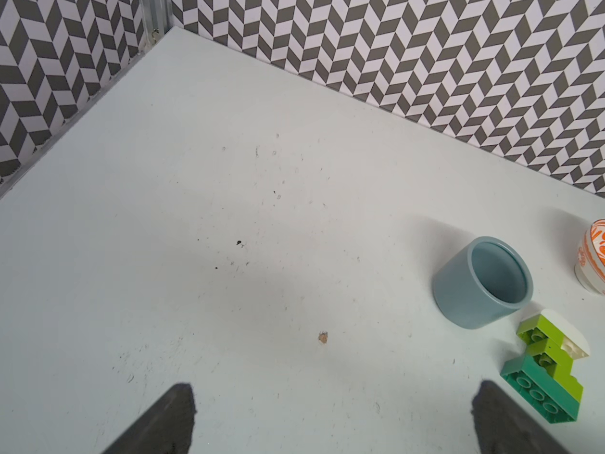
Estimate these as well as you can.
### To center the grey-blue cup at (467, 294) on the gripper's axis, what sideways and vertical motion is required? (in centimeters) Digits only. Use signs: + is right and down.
[15.2, 13.5]

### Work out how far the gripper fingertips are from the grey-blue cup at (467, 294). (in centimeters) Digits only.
28.1

